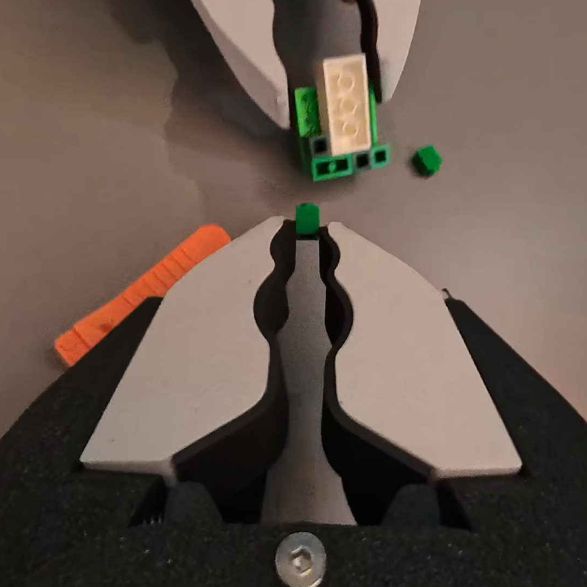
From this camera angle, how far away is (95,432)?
0.230ft

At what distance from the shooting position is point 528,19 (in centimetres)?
20.6

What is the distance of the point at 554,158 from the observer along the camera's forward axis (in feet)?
0.64

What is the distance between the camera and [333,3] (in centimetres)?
19.9

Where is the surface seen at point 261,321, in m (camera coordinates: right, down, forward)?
(-0.007, 0.005, 0.094)

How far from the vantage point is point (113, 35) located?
18.8cm

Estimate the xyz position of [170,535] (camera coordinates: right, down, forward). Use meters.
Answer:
(-0.014, 0.028, 0.054)

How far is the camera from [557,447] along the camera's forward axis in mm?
67

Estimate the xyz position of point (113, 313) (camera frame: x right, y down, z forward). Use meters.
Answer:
(-0.065, 0.006, 0.163)

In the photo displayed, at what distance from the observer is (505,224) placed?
188mm

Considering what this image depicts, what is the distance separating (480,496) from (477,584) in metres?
0.01

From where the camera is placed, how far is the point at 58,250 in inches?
6.79

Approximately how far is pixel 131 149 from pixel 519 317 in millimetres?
178

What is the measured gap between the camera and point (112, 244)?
6.86 inches
